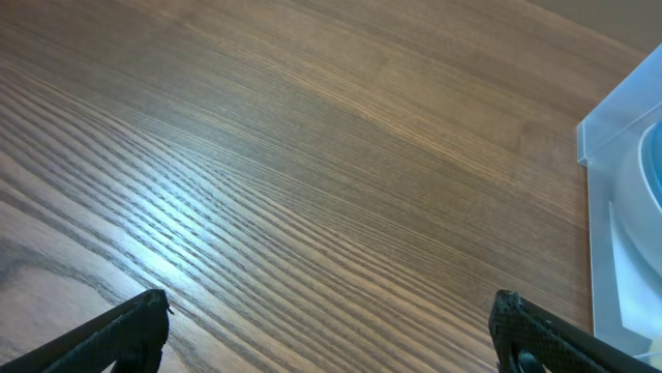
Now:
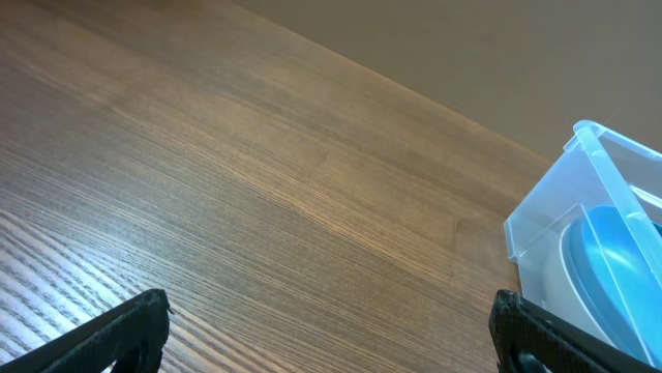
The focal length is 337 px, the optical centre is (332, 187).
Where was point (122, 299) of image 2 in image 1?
[219, 189]
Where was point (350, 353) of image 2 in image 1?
[411, 238]
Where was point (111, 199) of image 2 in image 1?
[196, 107]
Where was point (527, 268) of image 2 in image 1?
[596, 171]
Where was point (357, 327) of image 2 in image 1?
[418, 218]
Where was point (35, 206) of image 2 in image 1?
[140, 115]
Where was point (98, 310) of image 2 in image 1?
[202, 197]
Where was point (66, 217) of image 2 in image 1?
[165, 123]
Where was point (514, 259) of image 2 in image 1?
[584, 162]
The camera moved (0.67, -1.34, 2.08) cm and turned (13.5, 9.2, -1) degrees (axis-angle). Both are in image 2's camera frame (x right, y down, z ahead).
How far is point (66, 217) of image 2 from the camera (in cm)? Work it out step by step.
In image 1: (165, 123)
Lens distortion: small
With the camera's turn undone = (165, 123) rotated by (-13.5, -9.2, 1) degrees = (96, 197)
Shift in x = 96 - 66 = 30 px
Pixels from centre = 96 - 332 = -236 px
Depth = (focal length × move right - pixels from centre × move ahead) / shift = (337 × 0.67 - (-236) × 2.08) / 30 = (225.79 - (-490.88)) / 30 = 716.67 / 30 = 23.9 cm
